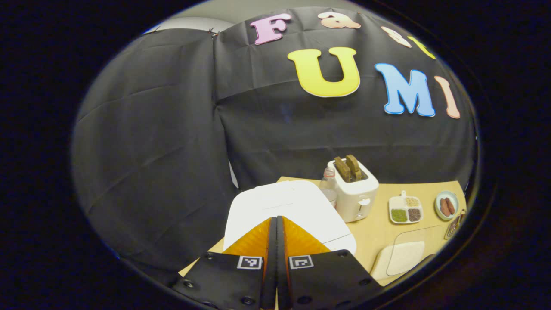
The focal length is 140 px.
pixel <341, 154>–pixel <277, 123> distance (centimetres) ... 40.5
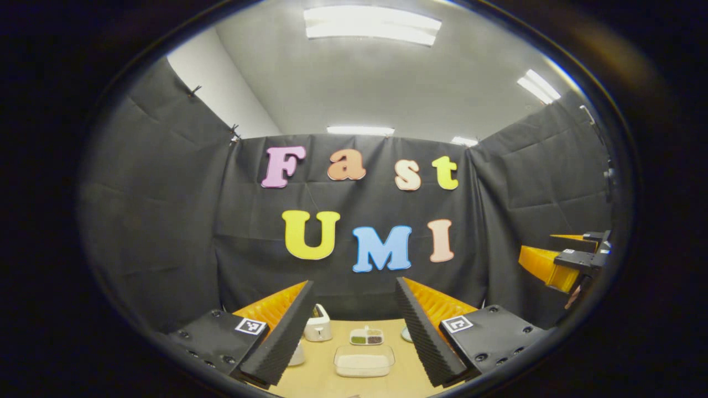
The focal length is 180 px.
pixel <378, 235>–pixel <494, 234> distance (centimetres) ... 72.0
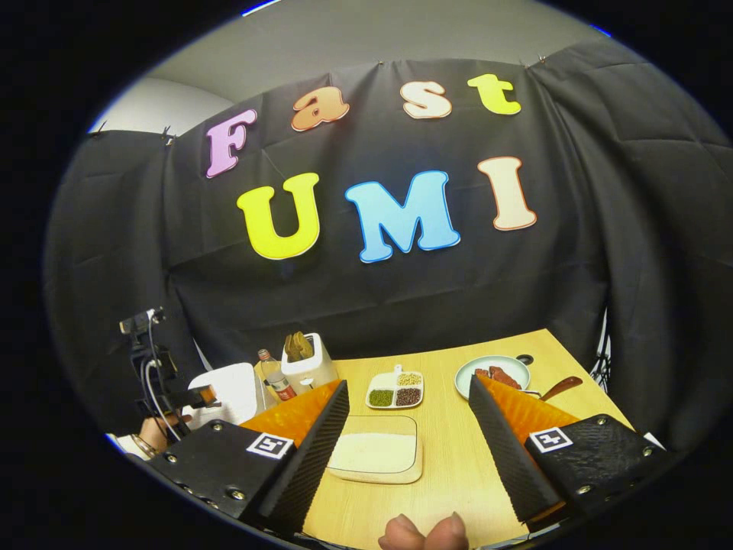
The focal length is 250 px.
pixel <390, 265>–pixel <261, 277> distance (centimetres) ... 49.0
